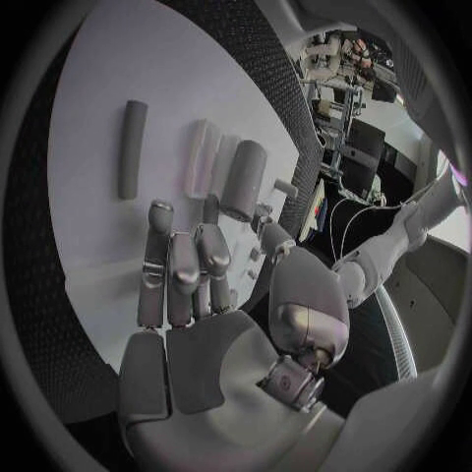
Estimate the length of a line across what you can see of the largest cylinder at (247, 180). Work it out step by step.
Actual span ≈ 3.3 cm
Endpoints: (228, 175), (260, 184)
Span in the image = sqrt((260 - 228)^2 + (184 - 175)^2) = 33 px
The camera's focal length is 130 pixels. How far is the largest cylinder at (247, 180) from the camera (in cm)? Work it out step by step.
Depth = focal length * actual span / span in the image = 130 * 3.3 / 33 = 13.0 cm
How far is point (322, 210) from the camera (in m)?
1.271
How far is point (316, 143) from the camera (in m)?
0.372
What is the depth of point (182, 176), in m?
0.113
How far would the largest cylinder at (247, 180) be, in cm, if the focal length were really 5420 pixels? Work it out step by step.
Depth = focal length * actual span / span in the image = 5420 * 3.3 / 33 = 542.0 cm
